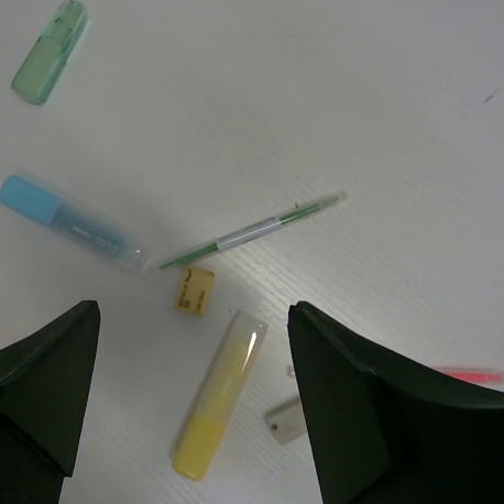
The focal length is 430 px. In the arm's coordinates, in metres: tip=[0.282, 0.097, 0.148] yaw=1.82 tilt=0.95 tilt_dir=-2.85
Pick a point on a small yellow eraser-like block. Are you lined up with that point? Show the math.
Small yellow eraser-like block: at (196, 287)
Going straight down, the gripper lands at: (210, 300)
Error right in the image ≈ -0.009 m
Error up in the image ≈ 0.009 m
Image right, in the arm's axes = (cos(yaw), sin(yaw)) = (cos(1.82), sin(1.82)) = (-0.247, 0.969)
Image up, in the arm's axes = (-sin(yaw), cos(yaw)) = (-0.969, -0.247)
Move = error right × image right + error up × image up = -0.009 × (-0.247, 0.969) + 0.009 × (-0.969, -0.247) = (-0.006, -0.011) m
Target = tip + move = (0.282, 0.097) + (-0.006, -0.011) = (0.276, 0.086) m
Distance to move = √((-0.006)² + (-0.011)²) = 0.013 m
Lined up (within 0.02 m)? 0.013 < 0.02, so yes
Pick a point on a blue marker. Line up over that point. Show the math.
Blue marker: at (36, 204)
Going straight down, the gripper lands at: (210, 300)
Error right in the image ≈ -0.125 m
Error up in the image ≈ 0.070 m
Image right, in the arm's axes = (cos(yaw), sin(yaw)) = (cos(1.82), sin(1.82)) = (-0.247, 0.969)
Image up, in the arm's axes = (-sin(yaw), cos(yaw)) = (-0.969, -0.247)
Move = error right × image right + error up × image up = -0.125 × (-0.247, 0.969) + 0.070 × (-0.969, -0.247) = (-0.037, -0.138) m
Target = tip + move = (0.282, 0.097) + (-0.037, -0.138) = (0.245, -0.041) m
Distance to move = √((-0.037)² + (-0.138)²) = 0.143 m
Lined up already (within 0.02 m)? 0.143 ≥ 0.02, so no
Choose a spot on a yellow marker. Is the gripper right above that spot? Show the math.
Yellow marker: at (204, 435)
Going straight down, the gripper lands at: (210, 300)
Error right in the image ≈ -0.006 m
Error up in the image ≈ -0.091 m
Image right, in the arm's axes = (cos(yaw), sin(yaw)) = (cos(1.82), sin(1.82)) = (-0.247, 0.969)
Image up, in the arm's axes = (-sin(yaw), cos(yaw)) = (-0.969, -0.247)
Move = error right × image right + error up × image up = -0.006 × (-0.247, 0.969) + (-0.091) × (-0.969, -0.247) = (0.090, 0.017) m
Target = tip + move = (0.282, 0.097) + (0.090, 0.017) = (0.372, 0.114) m
Distance to move = √(0.090² + 0.017²) = 0.092 m
Lined up (within 0.02 m)? 0.092 ≥ 0.02, so no
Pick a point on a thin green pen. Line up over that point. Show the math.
Thin green pen: at (270, 226)
Going straight down, the gripper lands at: (210, 300)
Error right in the image ≈ 0.043 m
Error up in the image ≈ 0.053 m
Image right, in the arm's axes = (cos(yaw), sin(yaw)) = (cos(1.82), sin(1.82)) = (-0.247, 0.969)
Image up, in the arm's axes = (-sin(yaw), cos(yaw)) = (-0.969, -0.247)
Move = error right × image right + error up × image up = 0.043 × (-0.247, 0.969) + 0.053 × (-0.969, -0.247) = (-0.062, 0.029) m
Target = tip + move = (0.282, 0.097) + (-0.062, 0.029) = (0.220, 0.126) m
Distance to move = √((-0.062)² + 0.029²) = 0.068 m
Lined up already (within 0.02 m)? 0.068 ≥ 0.02, so no
